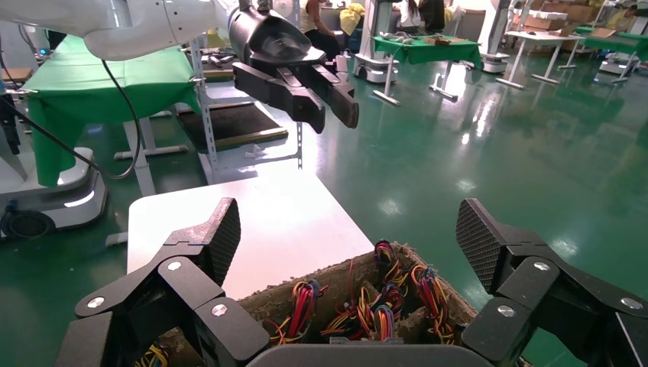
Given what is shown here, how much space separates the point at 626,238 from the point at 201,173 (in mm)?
2642

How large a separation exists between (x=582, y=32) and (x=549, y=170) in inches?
163.34

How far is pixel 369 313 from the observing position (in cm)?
39.0

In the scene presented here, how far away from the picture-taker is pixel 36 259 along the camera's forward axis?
1.592m

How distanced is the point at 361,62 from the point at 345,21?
30.80 inches

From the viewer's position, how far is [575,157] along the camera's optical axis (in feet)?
9.017

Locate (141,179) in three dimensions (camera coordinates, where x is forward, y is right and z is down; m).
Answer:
(1.607, -0.894, -0.038)

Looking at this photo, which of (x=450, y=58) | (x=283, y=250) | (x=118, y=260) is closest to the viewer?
(x=283, y=250)

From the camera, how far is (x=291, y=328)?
38.4 cm

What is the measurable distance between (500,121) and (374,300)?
3.541 metres

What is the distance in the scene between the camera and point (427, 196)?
2.279 metres

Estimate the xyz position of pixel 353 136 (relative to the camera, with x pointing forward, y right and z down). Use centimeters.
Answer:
(309.9, 25.3, -47.1)

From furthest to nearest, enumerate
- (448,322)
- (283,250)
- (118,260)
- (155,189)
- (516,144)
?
(516,144), (155,189), (118,260), (283,250), (448,322)

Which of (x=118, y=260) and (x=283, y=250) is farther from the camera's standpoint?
(x=118, y=260)

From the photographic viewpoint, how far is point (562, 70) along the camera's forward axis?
5.141 metres

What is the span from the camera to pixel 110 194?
2053 mm

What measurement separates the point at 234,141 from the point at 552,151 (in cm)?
266.9

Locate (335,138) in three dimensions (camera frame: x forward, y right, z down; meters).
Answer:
(3.059, 0.089, -0.443)

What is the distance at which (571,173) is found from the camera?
2.548 metres

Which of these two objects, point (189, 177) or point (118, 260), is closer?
point (118, 260)

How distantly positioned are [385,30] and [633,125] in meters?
2.865

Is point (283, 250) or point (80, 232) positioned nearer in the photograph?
point (283, 250)

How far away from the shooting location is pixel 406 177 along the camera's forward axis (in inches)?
98.19
